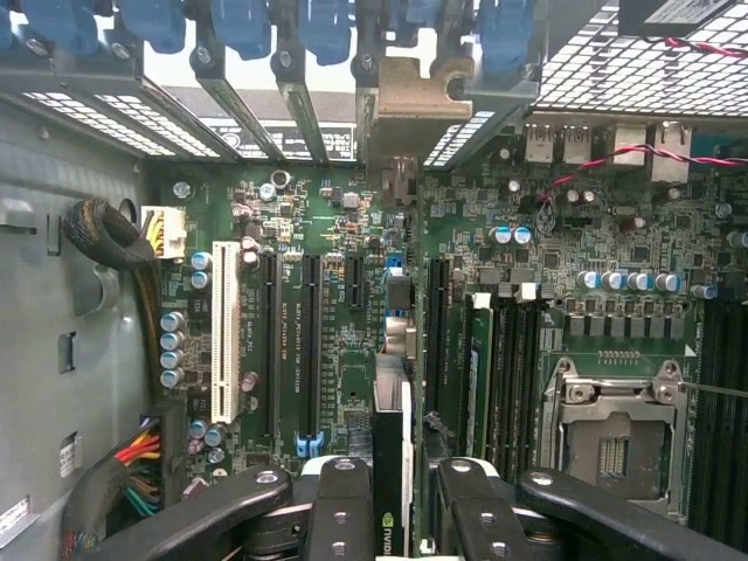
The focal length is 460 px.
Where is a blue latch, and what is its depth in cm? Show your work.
Position in the image: (316, 23)
Opposite edges: (298, 33), (351, 33)
Apparent size = 351 − 298 = 53 px
Physical size ≈ 1.2 cm
Distance = focal length × physical size ÷ apparent size = 460 × 1.2 ÷ 53 = 10.4 cm
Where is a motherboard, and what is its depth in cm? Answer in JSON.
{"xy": [316, 222], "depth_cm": 22.6}
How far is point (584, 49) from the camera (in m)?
0.134
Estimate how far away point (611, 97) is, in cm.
17.5
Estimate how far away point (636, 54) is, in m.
0.136
